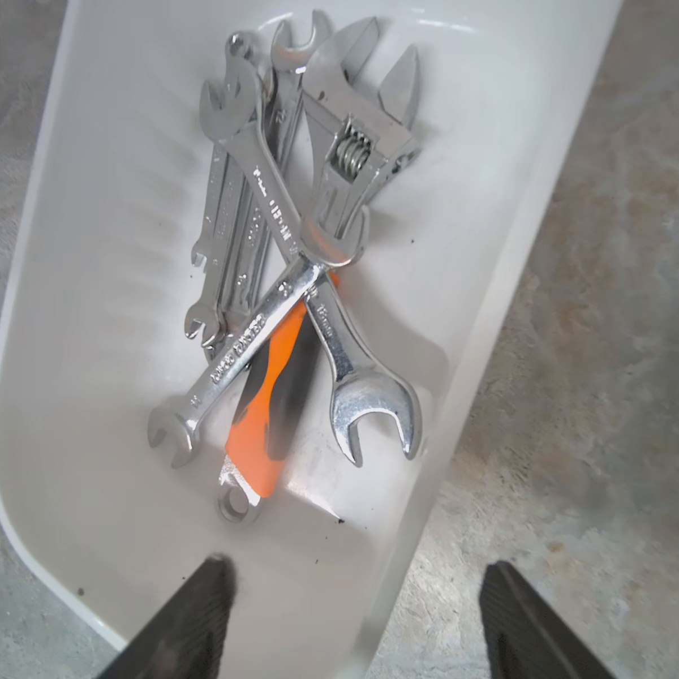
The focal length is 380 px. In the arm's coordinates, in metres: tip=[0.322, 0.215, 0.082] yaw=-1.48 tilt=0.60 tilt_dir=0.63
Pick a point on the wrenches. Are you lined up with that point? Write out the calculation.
Wrenches: pixel (279, 230)
Where the gripper would land if lowered straight down: (413, 490)
Offset right in the picture ≈ -0.057 m
Offset up in the picture ≈ 0.104 m
Picture right, in the arm's axes = (cos(yaw), sin(yaw)) = (cos(-1.48), sin(-1.48)) = (0.091, -0.996)
Picture up, in the arm's axes = (-sin(yaw), cos(yaw)) = (0.996, 0.091)
Move = offset right × picture right + offset up × picture up = -0.057 × (0.091, -0.996) + 0.104 × (0.996, 0.091) = (0.098, 0.066) m
Target = tip + move = (0.322, 0.215) + (0.098, 0.066) = (0.420, 0.281) m
Length of the move = √(0.098² + 0.066²) = 0.118 m
Lined up (within 0.02 m)? 0.118 ≥ 0.02, so no
